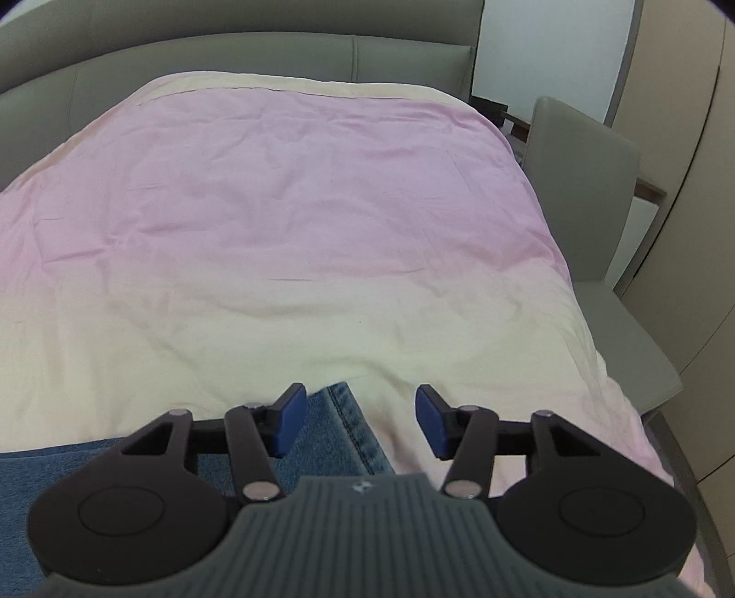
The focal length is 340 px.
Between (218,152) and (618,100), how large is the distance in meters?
1.503

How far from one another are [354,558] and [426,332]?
0.883 ft

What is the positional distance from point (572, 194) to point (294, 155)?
0.601 meters

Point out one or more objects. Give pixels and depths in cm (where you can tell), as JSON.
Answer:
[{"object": "jeans", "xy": [331, 436]}, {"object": "grey chair", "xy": [584, 183], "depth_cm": 61.7}]

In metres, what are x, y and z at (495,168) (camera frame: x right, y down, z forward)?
(0.197, -0.203, 0.455)

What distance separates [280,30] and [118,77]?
1.204 ft

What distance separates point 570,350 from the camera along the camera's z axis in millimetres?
281

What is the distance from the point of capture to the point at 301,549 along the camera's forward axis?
0.041 metres

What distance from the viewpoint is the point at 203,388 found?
8.88 inches

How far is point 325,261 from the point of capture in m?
0.335

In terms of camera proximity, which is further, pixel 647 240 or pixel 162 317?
pixel 647 240

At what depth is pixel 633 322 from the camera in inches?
27.06

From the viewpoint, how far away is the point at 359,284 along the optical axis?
32.8 centimetres

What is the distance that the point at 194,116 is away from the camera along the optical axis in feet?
1.317

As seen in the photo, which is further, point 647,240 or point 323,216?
point 647,240

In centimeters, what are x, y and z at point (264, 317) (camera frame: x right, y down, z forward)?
(-8.4, 1.1, 28.3)

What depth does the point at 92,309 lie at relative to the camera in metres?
0.241

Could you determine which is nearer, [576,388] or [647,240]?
[576,388]
